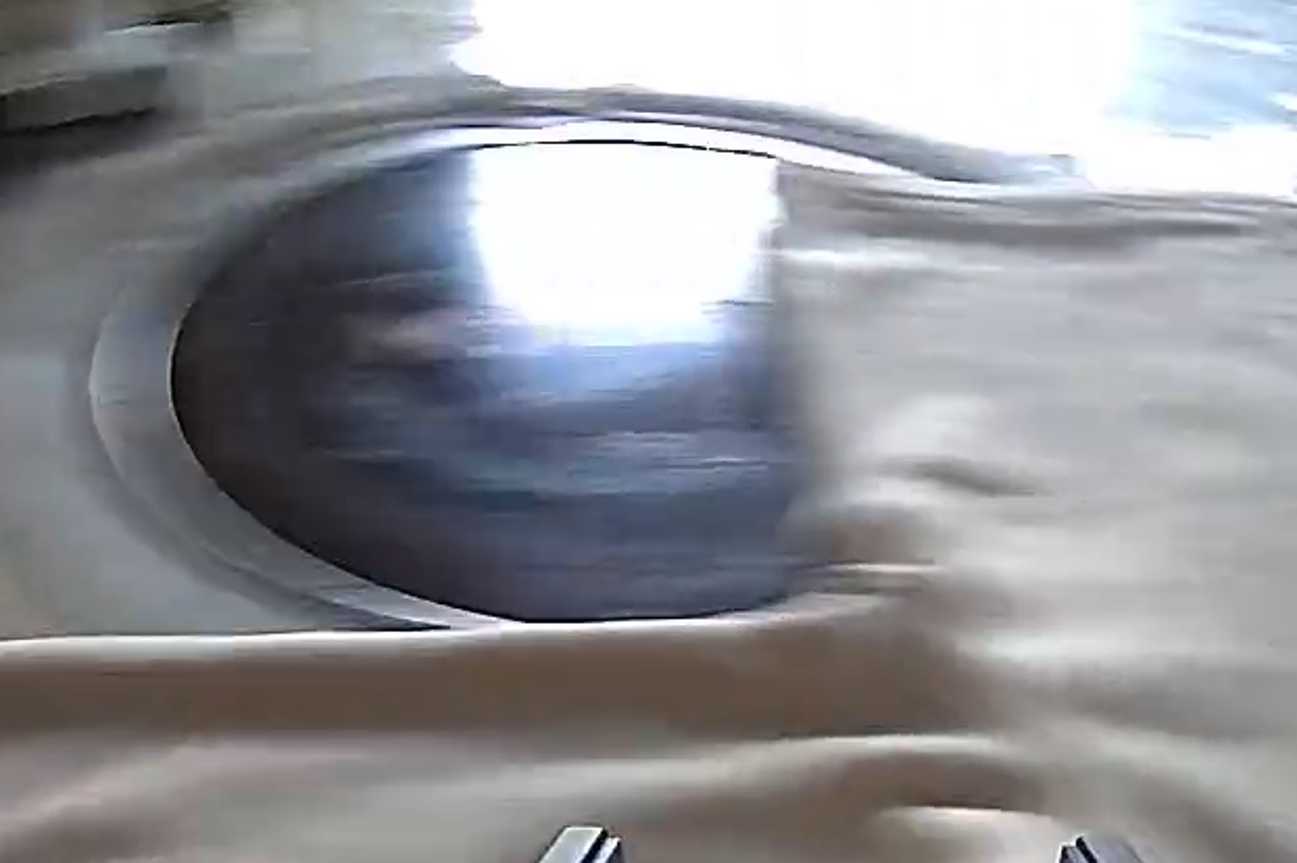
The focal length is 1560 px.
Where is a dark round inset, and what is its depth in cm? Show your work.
Location: (503, 403)
Edges: (179, 425), (789, 356)
Size in pixels = sqrt((789 - 179)**2 + (425 - 356)**2) = 614 px
True size ~ 13.7 cm
Depth = focal length * true size / size in pixels = 1560 * 13.7 / 614 = 34.8 cm
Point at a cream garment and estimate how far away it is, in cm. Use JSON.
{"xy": [1254, 570], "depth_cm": 29.5}
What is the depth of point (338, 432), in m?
0.312
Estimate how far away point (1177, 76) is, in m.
0.567
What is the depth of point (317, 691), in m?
0.240
